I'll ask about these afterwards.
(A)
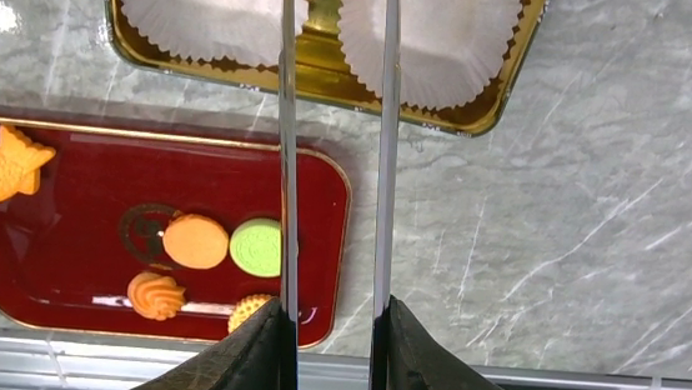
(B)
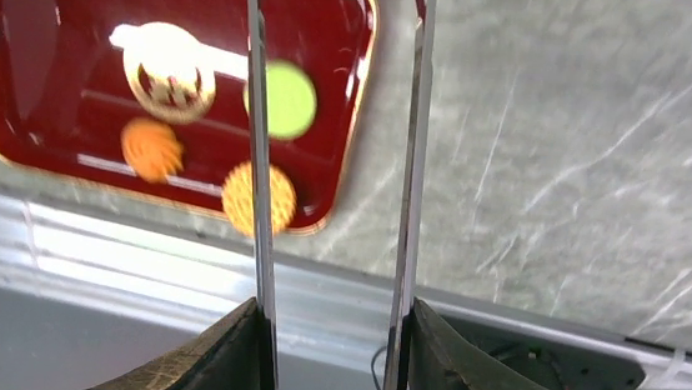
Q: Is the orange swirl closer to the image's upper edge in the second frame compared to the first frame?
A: yes
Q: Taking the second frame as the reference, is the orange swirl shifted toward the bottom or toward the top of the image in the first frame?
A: toward the bottom
